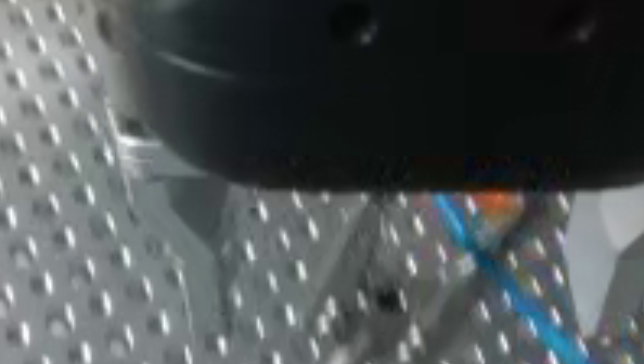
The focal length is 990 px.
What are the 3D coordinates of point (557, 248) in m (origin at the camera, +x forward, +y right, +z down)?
(0.394, 0.095, 0.027)

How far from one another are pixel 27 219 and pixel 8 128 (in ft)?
0.13

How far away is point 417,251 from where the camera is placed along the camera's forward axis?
0.38 metres

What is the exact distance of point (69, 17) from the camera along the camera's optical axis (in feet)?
1.33

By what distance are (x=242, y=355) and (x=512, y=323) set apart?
0.11 m

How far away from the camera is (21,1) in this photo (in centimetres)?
40.3

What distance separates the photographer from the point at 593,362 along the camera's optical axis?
0.37 metres

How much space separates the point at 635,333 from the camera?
383 mm

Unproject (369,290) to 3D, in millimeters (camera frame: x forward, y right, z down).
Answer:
(211, 10, 23)

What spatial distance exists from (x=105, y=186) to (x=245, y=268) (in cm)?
5.9

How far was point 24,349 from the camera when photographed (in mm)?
311

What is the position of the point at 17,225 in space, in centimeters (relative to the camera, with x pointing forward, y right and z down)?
(33.8, -10.3, 1.5)

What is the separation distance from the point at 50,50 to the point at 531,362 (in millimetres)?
219

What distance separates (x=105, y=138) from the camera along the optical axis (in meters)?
0.37

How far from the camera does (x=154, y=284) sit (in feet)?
1.11

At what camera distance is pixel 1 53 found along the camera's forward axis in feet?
1.27
